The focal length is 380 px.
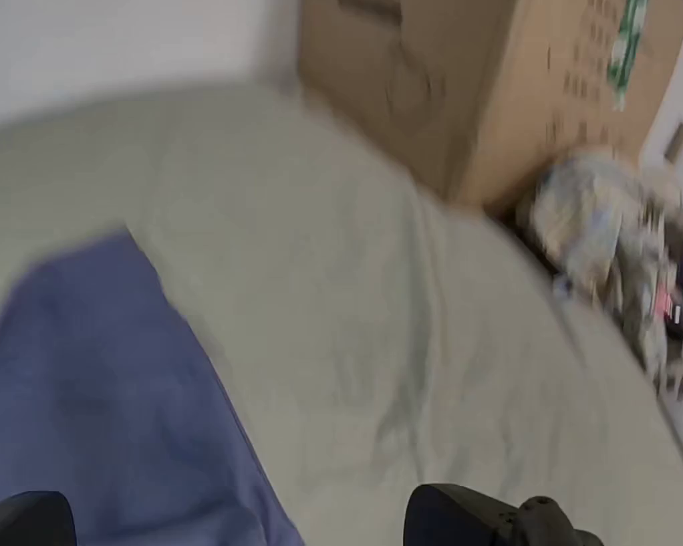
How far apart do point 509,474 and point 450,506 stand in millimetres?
247

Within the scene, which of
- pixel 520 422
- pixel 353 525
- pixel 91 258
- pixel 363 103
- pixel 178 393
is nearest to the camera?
pixel 353 525

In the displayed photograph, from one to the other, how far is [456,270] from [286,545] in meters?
0.341

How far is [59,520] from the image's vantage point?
0.061 meters

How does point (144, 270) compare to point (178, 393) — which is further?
point (144, 270)

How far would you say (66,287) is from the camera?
30.0cm

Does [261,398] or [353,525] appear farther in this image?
[261,398]

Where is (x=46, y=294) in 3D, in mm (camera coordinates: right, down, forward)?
(-281, 14, 288)

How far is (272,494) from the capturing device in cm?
22.2

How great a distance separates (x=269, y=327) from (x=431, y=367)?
0.149 m

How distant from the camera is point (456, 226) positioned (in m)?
0.513

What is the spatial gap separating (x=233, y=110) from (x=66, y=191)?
371 mm

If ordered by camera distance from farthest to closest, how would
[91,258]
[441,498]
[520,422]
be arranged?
[91,258] → [520,422] → [441,498]

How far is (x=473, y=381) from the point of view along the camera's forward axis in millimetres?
331

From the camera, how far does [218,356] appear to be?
0.959 feet

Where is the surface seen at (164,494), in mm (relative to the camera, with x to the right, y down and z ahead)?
(-111, 146, 200)

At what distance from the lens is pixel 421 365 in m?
0.330

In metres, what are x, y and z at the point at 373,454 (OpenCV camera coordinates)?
(0.028, 0.132, 0.261)

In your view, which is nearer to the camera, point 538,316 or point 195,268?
point 195,268

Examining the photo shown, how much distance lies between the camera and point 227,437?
0.243 m

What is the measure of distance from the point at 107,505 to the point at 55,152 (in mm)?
582

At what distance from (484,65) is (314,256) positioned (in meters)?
0.300

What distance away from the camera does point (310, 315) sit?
0.344m
